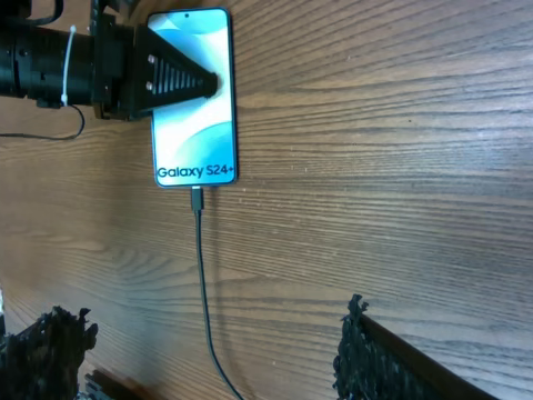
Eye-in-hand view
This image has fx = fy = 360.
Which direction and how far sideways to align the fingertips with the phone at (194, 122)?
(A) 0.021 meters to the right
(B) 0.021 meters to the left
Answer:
B
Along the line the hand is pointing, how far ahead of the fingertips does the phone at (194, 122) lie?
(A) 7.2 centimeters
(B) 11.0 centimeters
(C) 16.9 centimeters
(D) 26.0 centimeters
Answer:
D
